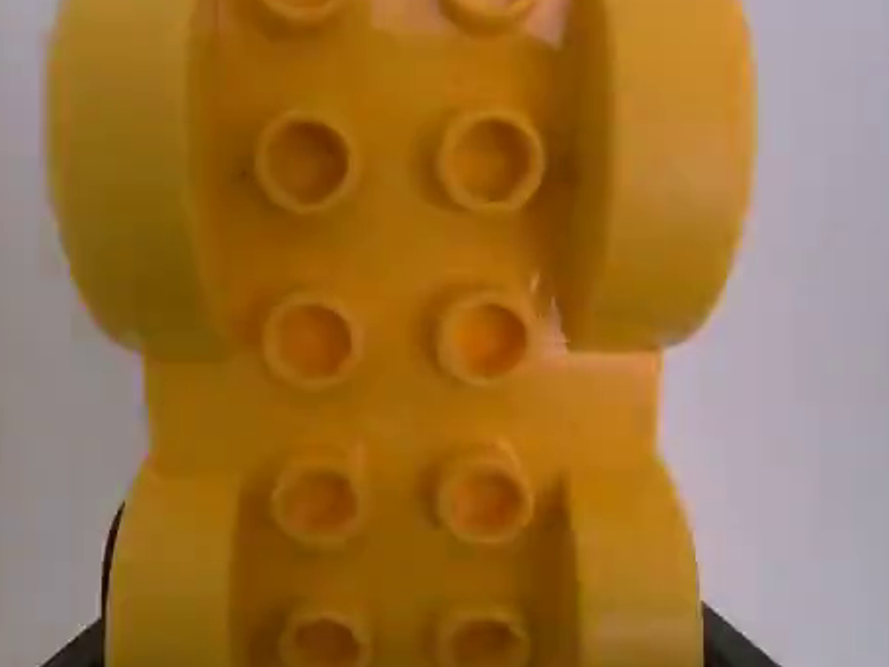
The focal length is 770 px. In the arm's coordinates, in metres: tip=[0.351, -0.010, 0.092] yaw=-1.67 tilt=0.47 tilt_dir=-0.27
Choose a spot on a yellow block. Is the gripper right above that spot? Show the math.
Yellow block: pixel (397, 253)
Going straight down, the gripper lands at: (403, 627)
Error right in the picture ≈ -0.003 m
Error up in the picture ≈ 0.043 m
Picture right, in the arm's axes = (cos(yaw), sin(yaw)) = (cos(-1.67), sin(-1.67)) = (-0.099, -0.995)
Picture up, in the arm's axes = (-sin(yaw), cos(yaw)) = (0.995, -0.099)
Move = error right × picture right + error up × picture up = -0.003 × (-0.099, -0.995) + 0.043 × (0.995, -0.099) = (0.043, -0.001) m
Goal = tip + move = (0.351, -0.010) + (0.043, -0.001) = (0.394, -0.011) m
Distance to move = √(0.043² + (-0.001)²) = 0.043 m
Lined up (within 0.02 m)? 0.043 ≥ 0.02, so no
